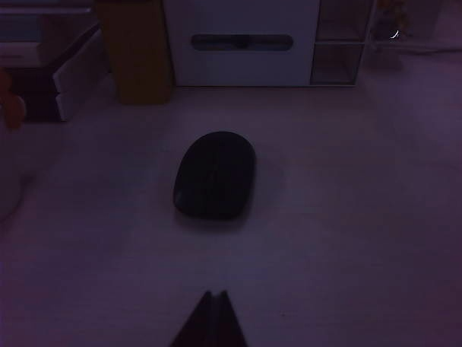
(1) How far apart sideways are the gripper tips and the black mouse at <214, 174>, and in what direction (centimeters)? No need to be exact. Spell it out.
Solution: two centimetres to the left
(2) What is the depth gap between the gripper fingertips and the black mouse at <214, 174>, along the approach direction only (centimeters)? No need to be exact. Spell it out.
Solution: sixteen centimetres
